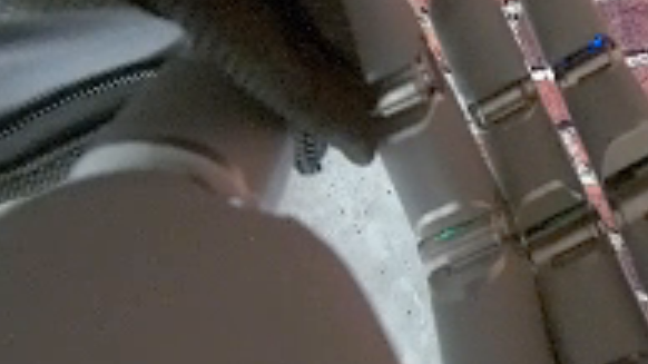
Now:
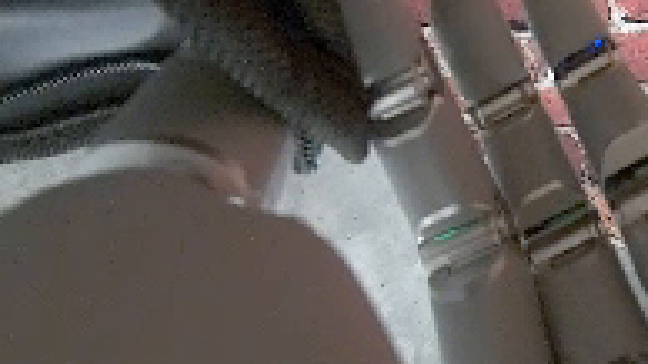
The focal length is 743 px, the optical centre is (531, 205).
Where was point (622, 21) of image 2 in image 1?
hidden
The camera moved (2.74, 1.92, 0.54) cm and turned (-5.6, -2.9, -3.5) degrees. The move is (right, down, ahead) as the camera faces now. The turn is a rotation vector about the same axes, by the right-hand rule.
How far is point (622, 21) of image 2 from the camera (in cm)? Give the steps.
Same point in image 1: hidden, so can't triangulate
Depth by eye ≈ 72.6 cm
